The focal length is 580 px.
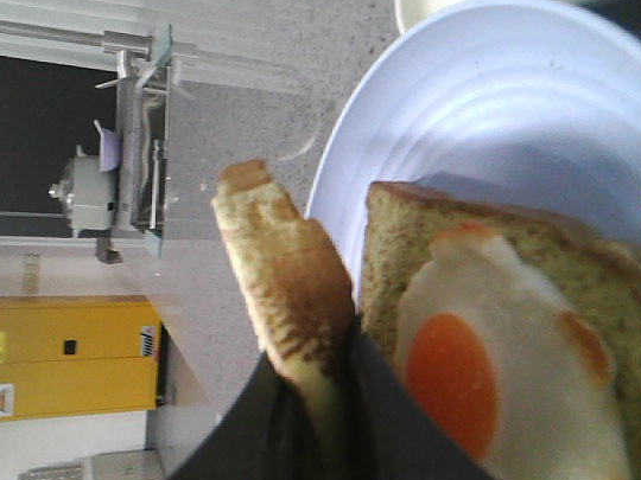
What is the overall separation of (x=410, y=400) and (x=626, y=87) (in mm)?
96

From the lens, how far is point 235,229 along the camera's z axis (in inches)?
4.55

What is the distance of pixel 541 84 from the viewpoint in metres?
0.17

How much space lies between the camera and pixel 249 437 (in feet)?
0.27

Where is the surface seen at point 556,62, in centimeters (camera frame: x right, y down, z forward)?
(6.3, -4.7, 15.7)

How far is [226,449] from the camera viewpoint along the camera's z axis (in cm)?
7.8

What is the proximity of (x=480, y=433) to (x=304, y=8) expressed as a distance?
0.29m

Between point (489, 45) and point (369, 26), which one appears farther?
point (369, 26)

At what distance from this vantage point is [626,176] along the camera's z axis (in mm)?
154

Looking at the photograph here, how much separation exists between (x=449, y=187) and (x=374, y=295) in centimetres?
5.0

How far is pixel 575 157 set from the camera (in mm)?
170

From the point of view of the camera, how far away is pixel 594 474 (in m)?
0.12

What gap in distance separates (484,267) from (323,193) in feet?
0.40

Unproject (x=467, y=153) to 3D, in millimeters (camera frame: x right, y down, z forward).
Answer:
(53, -32, 213)

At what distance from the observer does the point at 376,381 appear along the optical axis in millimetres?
97

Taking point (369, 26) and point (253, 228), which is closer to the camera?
point (253, 228)

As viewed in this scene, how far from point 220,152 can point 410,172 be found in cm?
33.5

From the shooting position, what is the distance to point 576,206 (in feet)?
0.55

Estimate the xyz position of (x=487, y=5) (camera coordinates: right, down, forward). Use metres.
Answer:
(0.045, -0.063, 0.157)

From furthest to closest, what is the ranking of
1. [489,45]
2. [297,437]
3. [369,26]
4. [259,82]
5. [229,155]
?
[229,155]
[259,82]
[369,26]
[489,45]
[297,437]

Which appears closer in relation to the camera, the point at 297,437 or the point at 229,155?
the point at 297,437

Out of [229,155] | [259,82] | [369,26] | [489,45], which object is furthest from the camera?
[229,155]

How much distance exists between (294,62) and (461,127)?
195mm
